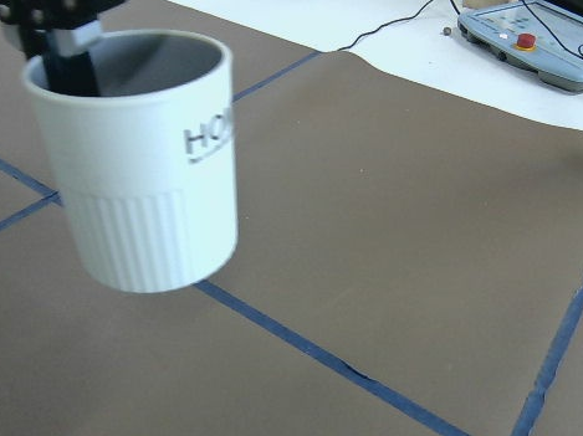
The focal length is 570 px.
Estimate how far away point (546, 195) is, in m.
0.523
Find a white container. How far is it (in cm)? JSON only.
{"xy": [142, 154], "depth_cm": 24.1}
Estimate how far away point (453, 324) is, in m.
0.401
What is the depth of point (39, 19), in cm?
23.8
